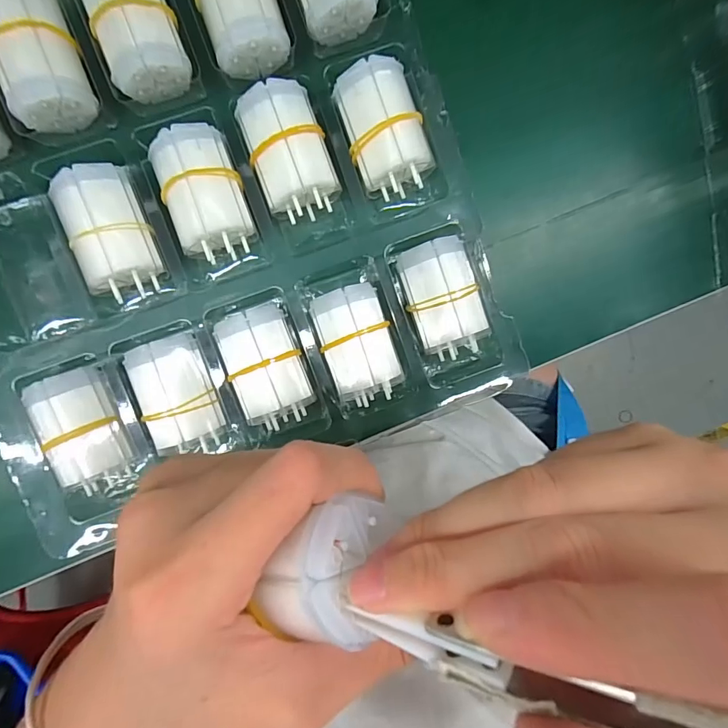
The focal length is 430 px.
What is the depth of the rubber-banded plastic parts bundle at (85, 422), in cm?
22.6
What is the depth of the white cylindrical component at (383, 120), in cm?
23.5
